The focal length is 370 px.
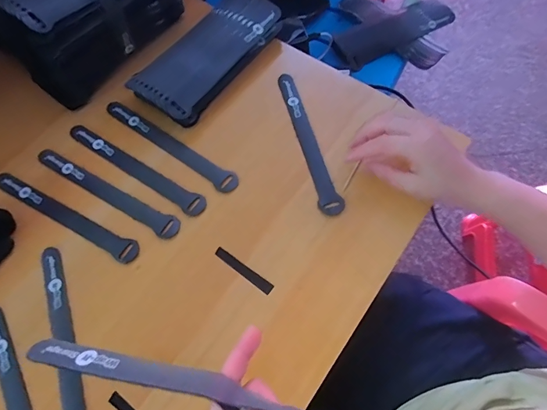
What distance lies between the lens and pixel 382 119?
0.395 m

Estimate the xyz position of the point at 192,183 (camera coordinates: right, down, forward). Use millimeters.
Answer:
(-94, -25, 432)

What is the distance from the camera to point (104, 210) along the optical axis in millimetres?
428

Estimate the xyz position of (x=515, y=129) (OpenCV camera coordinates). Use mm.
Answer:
(749, -233, 1131)

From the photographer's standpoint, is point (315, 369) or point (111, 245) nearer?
point (315, 369)

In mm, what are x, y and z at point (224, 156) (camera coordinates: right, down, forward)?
(-58, -58, 446)

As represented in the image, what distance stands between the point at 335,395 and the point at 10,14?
0.537 meters

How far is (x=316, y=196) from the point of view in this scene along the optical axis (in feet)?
1.363

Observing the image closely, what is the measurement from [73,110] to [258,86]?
25.0 centimetres

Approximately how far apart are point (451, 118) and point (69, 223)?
1111mm

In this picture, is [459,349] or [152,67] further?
[152,67]

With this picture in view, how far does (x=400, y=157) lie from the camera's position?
0.369 m

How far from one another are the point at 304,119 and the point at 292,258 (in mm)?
177

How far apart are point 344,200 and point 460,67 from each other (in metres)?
1.098

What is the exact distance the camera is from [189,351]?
34.6 centimetres

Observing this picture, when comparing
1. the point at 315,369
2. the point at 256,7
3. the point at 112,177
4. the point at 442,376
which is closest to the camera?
the point at 315,369

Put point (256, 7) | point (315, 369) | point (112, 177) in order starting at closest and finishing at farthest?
point (315, 369) → point (112, 177) → point (256, 7)

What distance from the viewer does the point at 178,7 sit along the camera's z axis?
21.50 inches

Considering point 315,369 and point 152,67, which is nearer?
point 315,369

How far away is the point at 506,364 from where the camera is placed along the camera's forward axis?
1.292ft

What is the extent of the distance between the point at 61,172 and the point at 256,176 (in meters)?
0.236

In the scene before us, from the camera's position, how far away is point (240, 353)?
24.7 centimetres

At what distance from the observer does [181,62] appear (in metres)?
0.461
